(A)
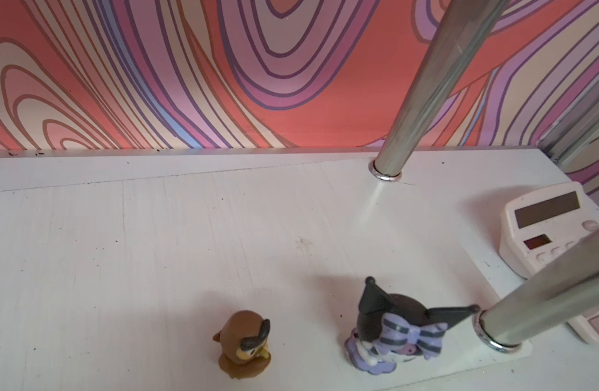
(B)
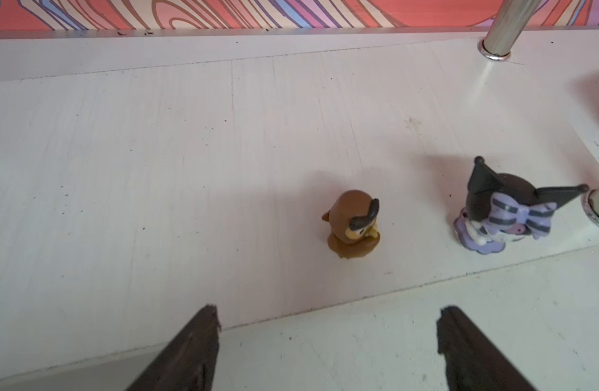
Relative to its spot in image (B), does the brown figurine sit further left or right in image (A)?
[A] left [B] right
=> A
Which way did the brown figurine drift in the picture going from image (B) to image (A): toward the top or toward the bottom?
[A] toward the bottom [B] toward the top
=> A
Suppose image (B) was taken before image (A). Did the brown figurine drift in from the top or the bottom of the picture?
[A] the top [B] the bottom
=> A
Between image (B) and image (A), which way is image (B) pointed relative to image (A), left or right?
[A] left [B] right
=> A
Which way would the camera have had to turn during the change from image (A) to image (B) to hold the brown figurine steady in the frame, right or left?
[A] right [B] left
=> A
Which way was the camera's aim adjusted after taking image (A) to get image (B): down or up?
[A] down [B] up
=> A
